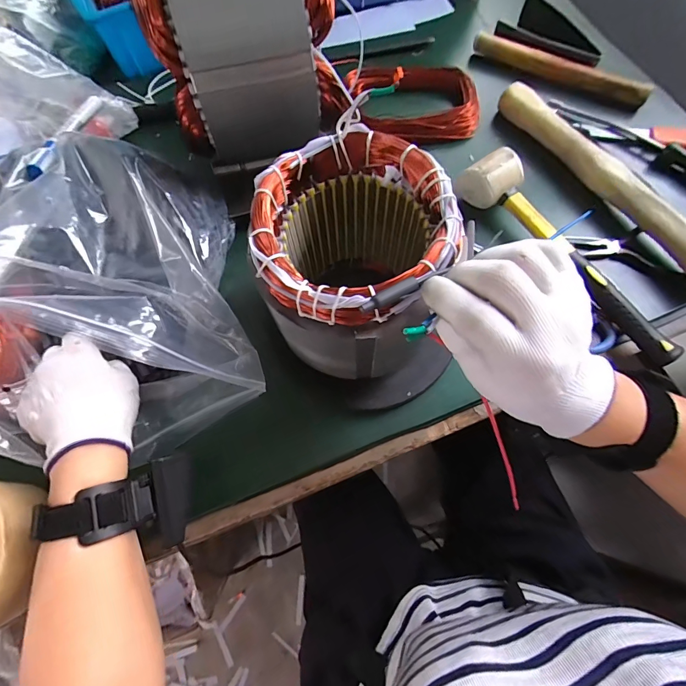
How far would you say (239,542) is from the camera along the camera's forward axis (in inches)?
38.27

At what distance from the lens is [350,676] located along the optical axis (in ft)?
1.31

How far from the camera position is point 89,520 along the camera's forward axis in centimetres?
24.3

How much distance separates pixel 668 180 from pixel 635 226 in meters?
0.13

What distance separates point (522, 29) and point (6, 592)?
85.9cm

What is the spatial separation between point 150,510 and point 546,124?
57.6cm

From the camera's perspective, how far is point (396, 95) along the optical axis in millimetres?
519

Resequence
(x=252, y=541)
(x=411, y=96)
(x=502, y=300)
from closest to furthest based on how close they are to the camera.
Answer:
(x=502, y=300), (x=411, y=96), (x=252, y=541)

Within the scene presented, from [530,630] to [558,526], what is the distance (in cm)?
31.6

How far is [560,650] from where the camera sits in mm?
219

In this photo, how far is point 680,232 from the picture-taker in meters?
0.39

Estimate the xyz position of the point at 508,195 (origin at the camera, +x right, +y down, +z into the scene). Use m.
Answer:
(0.183, -0.164, 0.411)

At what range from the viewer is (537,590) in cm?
41.2

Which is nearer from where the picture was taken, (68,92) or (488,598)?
(488,598)

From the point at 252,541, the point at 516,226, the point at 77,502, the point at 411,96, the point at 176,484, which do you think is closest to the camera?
the point at 77,502

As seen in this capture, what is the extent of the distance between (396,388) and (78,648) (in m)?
0.29

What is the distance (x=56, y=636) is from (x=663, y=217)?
62.6cm

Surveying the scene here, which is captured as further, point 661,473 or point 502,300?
point 661,473

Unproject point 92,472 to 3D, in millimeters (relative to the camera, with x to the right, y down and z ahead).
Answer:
(-174, 90, 256)

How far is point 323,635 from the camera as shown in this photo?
17.22 inches

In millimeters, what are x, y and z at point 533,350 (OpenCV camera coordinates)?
(93, 4, 181)

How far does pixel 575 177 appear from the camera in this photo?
0.45m

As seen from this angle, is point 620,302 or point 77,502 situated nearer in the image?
point 77,502
